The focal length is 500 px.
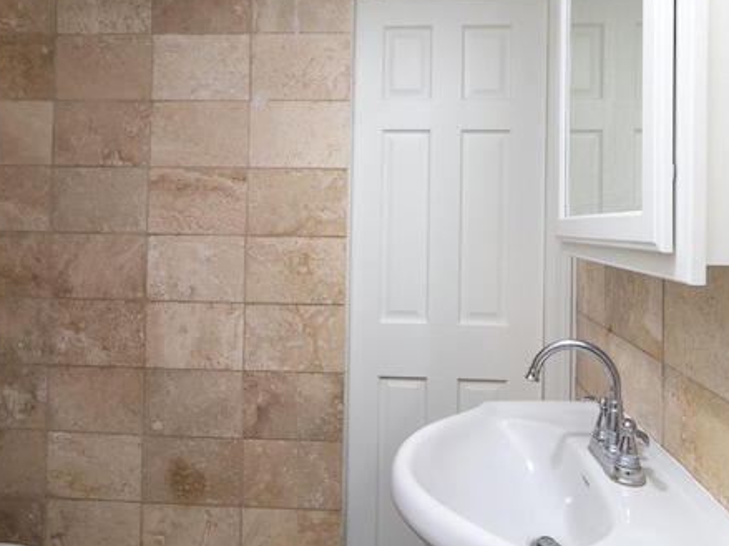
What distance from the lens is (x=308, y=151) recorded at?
1546 mm

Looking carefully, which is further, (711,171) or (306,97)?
(306,97)

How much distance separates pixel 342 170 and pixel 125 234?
0.70 m

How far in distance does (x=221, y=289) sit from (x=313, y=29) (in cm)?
84

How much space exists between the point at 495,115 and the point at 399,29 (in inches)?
15.9

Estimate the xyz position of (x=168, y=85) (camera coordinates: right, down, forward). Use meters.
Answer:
(-0.59, -0.57, 1.60)

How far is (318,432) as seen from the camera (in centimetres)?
154

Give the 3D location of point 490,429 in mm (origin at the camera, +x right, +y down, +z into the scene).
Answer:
(274, 337, 1061)

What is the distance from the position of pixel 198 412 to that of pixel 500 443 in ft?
3.16

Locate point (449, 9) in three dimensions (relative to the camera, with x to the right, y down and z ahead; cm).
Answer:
(26, -81, 154)

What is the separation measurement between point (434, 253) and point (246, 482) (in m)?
0.91

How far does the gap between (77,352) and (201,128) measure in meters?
0.80

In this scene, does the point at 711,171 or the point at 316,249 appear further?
the point at 316,249

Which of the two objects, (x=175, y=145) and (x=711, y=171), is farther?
(x=175, y=145)

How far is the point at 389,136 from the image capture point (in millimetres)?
1575

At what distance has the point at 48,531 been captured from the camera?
5.38 feet

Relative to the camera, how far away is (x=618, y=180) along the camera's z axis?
76 centimetres

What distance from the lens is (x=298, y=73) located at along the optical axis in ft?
5.08

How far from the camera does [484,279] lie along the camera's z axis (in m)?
1.54

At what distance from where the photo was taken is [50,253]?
64.9 inches

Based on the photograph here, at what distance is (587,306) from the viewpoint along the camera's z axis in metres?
1.36
